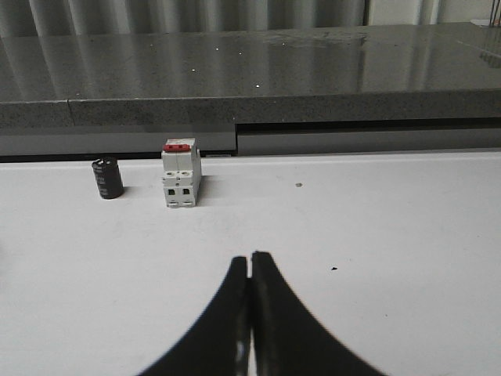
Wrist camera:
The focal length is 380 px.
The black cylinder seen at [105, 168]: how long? 2.0 inches
